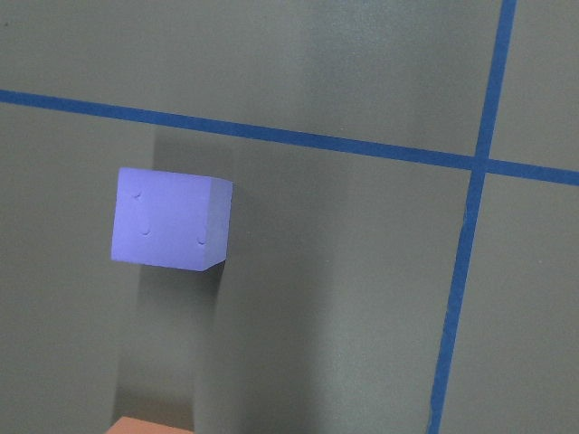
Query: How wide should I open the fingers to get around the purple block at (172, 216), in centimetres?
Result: Around 8.0 centimetres
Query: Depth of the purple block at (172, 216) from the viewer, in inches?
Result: Around 10.5 inches
